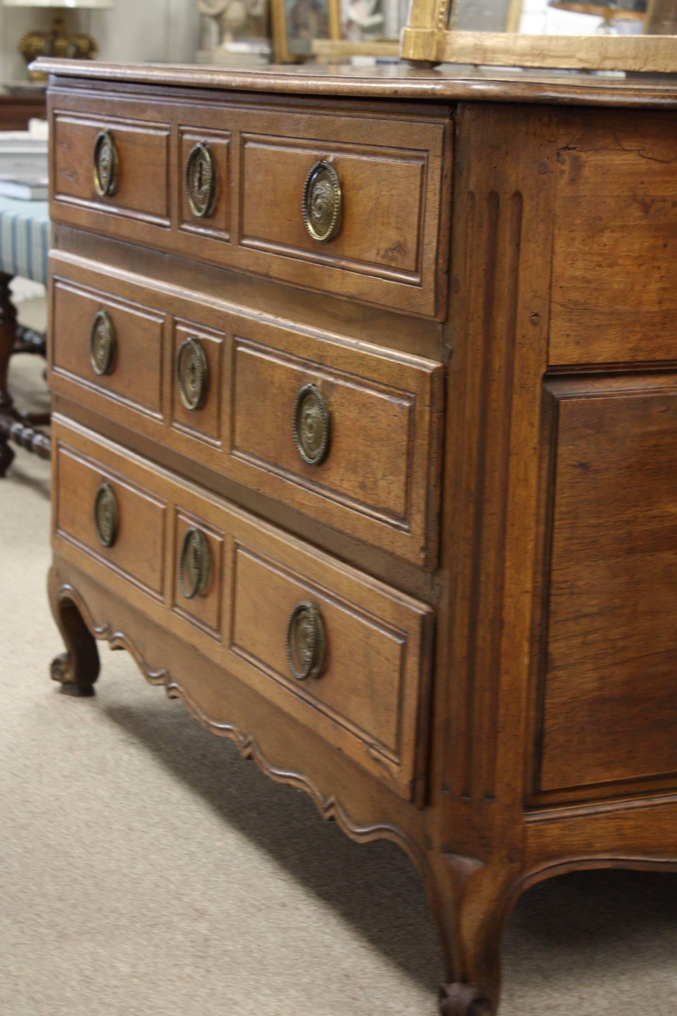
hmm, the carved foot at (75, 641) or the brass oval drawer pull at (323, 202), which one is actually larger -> the carved foot
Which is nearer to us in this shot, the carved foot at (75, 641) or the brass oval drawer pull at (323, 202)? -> the brass oval drawer pull
